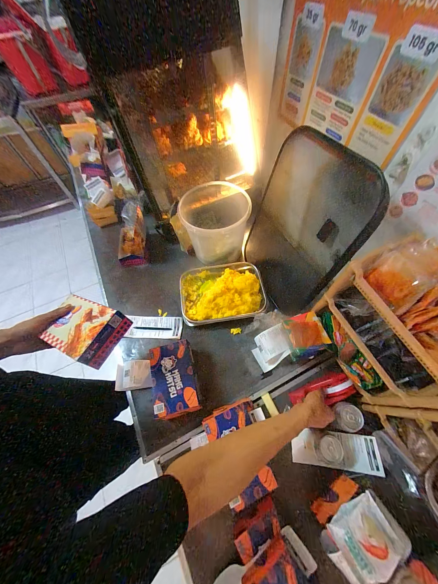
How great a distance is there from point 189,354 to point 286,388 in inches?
12.28

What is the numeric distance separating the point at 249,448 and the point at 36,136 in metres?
2.762

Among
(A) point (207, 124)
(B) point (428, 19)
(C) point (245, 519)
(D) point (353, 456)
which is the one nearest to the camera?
(B) point (428, 19)

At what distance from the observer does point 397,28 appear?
351 mm

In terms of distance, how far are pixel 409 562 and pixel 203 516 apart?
42.2 cm

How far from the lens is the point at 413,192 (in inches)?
16.54

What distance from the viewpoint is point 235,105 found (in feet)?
2.054

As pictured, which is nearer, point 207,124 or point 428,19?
point 428,19

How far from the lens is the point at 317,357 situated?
602 millimetres

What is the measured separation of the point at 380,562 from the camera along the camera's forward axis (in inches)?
13.67

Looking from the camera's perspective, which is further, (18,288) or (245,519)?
(18,288)

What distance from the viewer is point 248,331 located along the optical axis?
66.1 centimetres

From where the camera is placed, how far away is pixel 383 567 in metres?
0.345

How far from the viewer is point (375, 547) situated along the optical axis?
35.6 centimetres

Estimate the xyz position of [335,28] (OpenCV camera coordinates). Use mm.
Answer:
(256, -578, 448)

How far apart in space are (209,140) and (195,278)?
1.568ft

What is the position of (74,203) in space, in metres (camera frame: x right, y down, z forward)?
(-1.485, -0.911, 2.109)

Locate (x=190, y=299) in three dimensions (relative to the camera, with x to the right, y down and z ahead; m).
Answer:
(-0.103, 0.029, 0.744)

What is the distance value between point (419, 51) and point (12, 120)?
8.961ft

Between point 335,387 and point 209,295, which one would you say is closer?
point 335,387

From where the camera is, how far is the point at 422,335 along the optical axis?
337 mm

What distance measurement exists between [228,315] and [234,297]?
0.204ft

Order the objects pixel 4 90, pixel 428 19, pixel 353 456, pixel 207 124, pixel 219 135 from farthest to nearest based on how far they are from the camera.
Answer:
1. pixel 4 90
2. pixel 219 135
3. pixel 207 124
4. pixel 353 456
5. pixel 428 19
